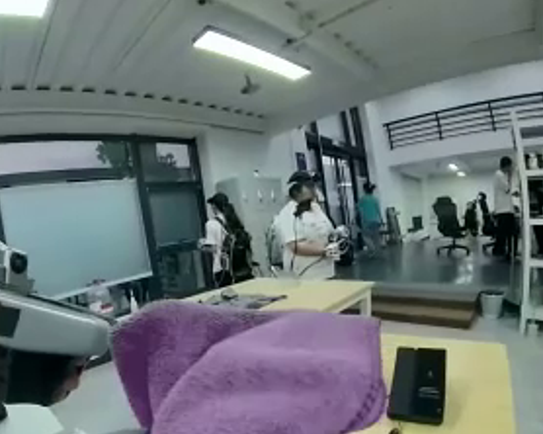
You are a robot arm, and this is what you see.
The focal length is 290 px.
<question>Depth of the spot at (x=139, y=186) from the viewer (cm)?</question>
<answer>About 342.7 centimeters.</answer>
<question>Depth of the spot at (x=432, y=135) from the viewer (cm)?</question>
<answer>About 799.7 centimeters.</answer>
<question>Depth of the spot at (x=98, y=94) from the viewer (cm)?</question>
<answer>About 282.8 centimeters.</answer>
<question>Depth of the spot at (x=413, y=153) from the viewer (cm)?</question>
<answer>About 823.1 centimeters.</answer>
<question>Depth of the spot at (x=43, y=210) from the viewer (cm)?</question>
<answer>About 256.2 centimeters.</answer>
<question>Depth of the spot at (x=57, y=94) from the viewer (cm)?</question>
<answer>About 249.6 centimeters.</answer>
